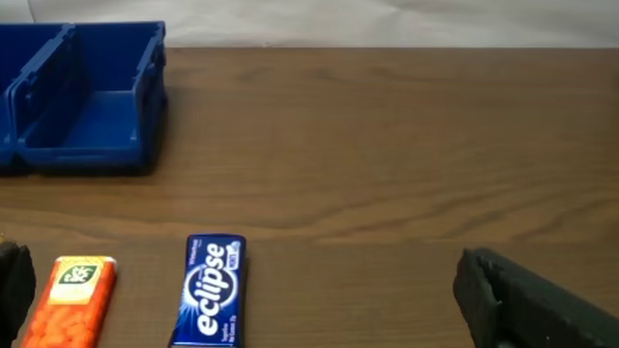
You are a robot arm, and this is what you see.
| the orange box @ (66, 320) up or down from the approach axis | down |
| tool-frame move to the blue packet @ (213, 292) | 2.3 centimeters to the left, 14.1 centimeters down, 10.6 centimeters forward |
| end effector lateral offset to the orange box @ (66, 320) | 10.4 centimeters to the left |
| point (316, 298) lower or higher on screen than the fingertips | lower |
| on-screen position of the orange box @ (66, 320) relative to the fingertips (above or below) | below |
